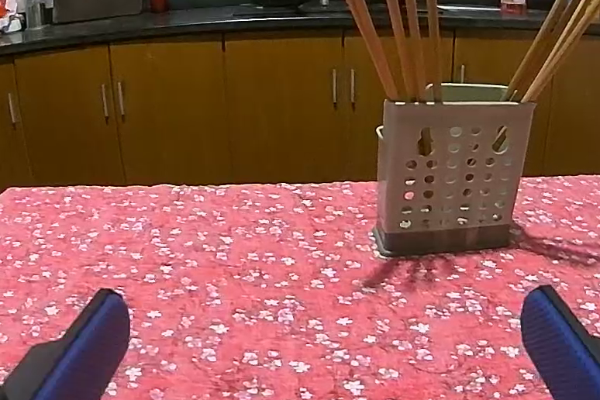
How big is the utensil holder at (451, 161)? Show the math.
Real span ≈ 15.6 cm
Edges: (451, 251), (456, 83)
Span in the image = sqrt((456 - 451)^2 + (251 - 83)^2) = 168 px
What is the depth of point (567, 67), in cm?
162.6
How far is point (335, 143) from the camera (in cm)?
161.6
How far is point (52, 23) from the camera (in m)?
1.797
